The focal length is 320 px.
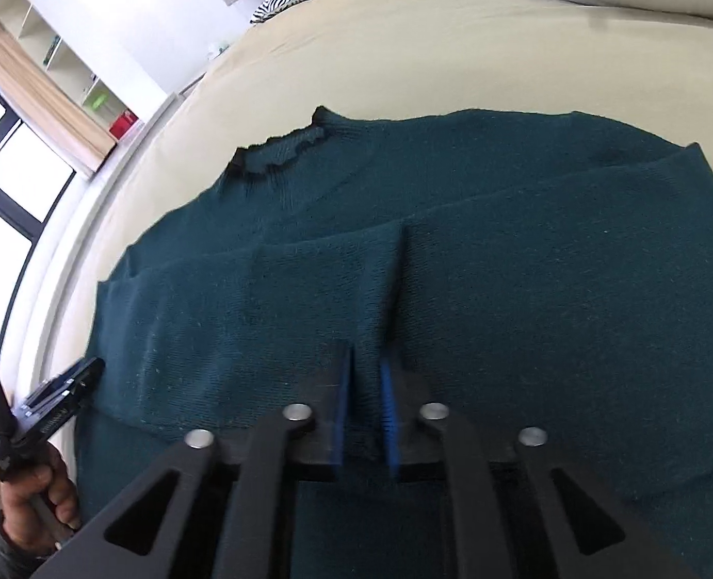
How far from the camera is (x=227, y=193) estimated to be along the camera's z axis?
244mm

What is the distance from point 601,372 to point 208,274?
225 mm

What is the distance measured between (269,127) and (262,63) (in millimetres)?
299

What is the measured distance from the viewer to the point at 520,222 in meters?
0.125

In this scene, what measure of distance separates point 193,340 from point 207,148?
267 millimetres

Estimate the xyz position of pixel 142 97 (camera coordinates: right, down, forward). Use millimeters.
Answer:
(-1395, -1202, 1426)

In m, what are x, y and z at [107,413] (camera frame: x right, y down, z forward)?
(-0.221, 0.115, 0.204)

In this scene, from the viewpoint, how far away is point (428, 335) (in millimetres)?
125

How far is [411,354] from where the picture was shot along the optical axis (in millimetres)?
125

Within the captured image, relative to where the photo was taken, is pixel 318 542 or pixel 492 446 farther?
pixel 318 542

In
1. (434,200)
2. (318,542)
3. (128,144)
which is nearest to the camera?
(318,542)

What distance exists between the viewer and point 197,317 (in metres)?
0.189

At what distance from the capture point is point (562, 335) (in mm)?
100

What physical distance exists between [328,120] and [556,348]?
213 millimetres

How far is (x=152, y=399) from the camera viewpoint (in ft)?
0.588

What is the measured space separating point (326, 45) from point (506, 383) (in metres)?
0.459

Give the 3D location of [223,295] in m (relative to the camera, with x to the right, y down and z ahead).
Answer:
(-0.082, 0.004, 0.186)

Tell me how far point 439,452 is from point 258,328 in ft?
0.393

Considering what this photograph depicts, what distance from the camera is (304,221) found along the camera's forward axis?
0.188 m

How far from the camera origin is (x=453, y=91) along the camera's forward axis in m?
0.188

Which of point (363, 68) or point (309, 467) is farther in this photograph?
point (363, 68)

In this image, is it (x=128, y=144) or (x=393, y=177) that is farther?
(x=128, y=144)

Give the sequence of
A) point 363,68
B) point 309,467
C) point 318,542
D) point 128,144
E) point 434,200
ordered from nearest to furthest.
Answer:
point 309,467 < point 318,542 < point 434,200 < point 363,68 < point 128,144
